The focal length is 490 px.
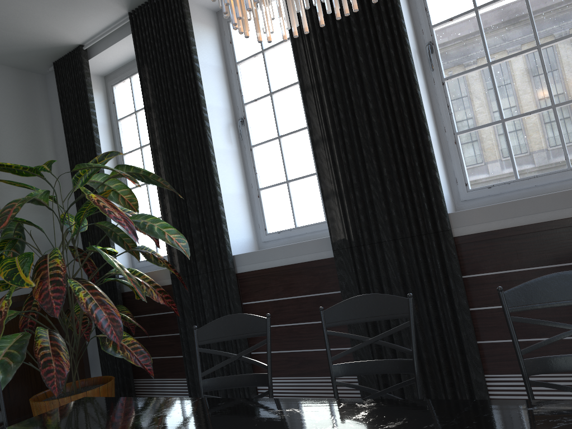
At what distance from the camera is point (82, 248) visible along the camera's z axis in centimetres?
448

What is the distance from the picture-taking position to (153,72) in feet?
12.7

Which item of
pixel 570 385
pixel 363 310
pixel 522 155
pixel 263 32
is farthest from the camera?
pixel 522 155

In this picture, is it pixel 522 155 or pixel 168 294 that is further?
pixel 168 294

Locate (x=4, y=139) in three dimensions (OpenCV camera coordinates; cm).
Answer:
(-250, -48, 438)

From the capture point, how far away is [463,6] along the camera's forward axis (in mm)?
2986

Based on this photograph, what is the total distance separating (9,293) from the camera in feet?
8.99

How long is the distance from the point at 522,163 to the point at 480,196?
293mm

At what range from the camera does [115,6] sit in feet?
12.8

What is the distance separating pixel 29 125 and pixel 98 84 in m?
0.75

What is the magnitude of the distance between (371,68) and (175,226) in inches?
74.4

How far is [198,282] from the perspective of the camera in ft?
11.9

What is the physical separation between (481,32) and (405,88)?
0.60 meters

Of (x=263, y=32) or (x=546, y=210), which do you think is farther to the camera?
(x=546, y=210)

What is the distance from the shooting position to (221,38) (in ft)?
13.3

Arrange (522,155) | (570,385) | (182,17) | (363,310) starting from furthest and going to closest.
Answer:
(182,17) → (522,155) → (570,385) → (363,310)

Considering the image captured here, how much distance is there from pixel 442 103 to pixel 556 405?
216 cm

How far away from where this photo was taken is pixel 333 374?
1.92m

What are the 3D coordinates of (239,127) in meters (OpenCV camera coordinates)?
(-0.36, -0.53, 3.86)

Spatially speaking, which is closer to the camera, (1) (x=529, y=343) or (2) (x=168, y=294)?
(1) (x=529, y=343)

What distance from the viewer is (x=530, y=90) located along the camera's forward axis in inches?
110

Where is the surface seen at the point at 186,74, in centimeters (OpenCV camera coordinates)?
(-74, -90, 370)

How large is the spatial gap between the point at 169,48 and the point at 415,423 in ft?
10.8
